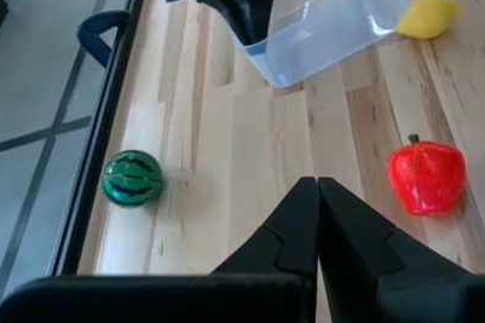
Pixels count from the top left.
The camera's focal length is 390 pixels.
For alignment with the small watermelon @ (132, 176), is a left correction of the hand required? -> yes
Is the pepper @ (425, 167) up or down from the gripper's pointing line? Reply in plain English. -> In gripper coordinates, the vertical direction toward the pepper @ (425, 167) is down.
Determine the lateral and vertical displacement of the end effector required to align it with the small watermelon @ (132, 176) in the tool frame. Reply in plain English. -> The alignment correction needed for the small watermelon @ (132, 176) in the end effector's frame is 17.0 cm to the left and 12.6 cm down.
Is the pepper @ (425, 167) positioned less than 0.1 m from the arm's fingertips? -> no
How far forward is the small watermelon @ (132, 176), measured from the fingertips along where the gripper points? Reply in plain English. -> Counting only the direction the gripper points, the small watermelon @ (132, 176) is ahead of the jaw tips by 26.4 cm.
